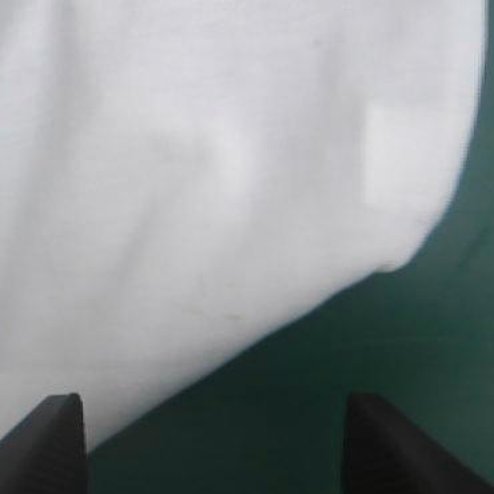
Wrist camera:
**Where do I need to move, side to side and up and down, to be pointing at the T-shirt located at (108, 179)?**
For the TCP to aim directly at the T-shirt located at (108, 179), the required in-plane correction is 2.3 centimetres left and 3.8 centimetres up.

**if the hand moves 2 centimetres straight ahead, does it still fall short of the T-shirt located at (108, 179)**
yep

